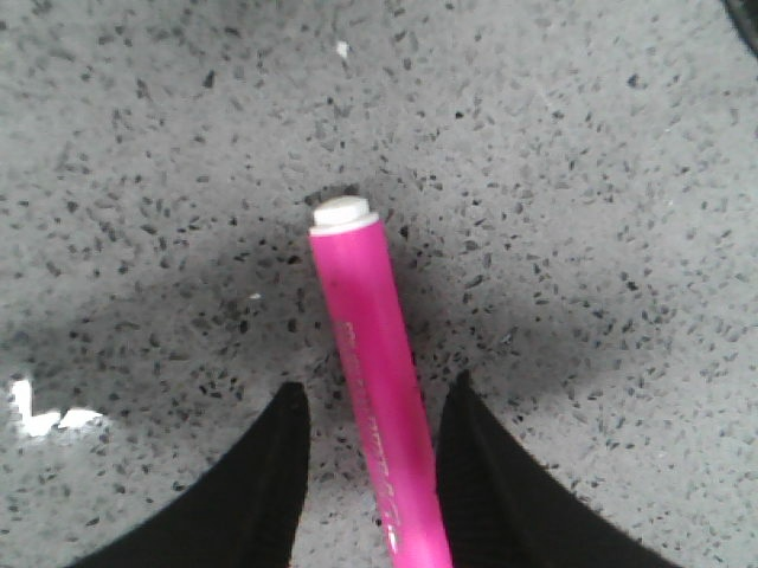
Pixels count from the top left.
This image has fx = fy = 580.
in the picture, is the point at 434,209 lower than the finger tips no
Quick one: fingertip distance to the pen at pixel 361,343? 17 millimeters
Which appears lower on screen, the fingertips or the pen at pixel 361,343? the fingertips
